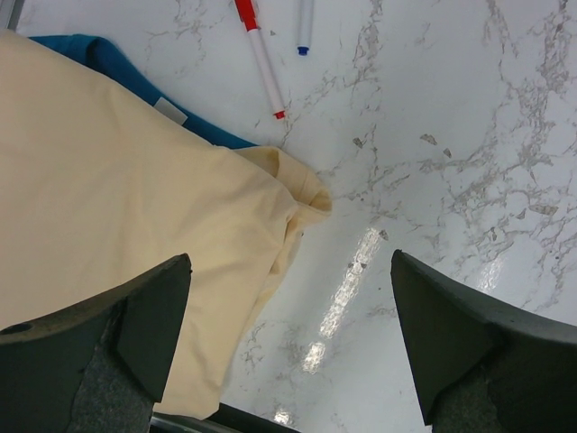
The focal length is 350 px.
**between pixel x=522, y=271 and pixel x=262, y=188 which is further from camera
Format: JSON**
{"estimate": "pixel x=522, y=271"}

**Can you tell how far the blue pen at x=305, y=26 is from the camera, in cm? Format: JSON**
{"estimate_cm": 27.9}

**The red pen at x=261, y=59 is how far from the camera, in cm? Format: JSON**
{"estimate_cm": 28.3}

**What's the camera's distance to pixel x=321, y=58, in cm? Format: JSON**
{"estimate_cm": 29.0}

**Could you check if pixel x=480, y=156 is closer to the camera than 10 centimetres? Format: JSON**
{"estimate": false}

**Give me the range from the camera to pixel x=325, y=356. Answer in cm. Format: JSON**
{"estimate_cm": 33.9}

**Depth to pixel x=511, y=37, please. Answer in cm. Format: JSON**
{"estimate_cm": 29.2}

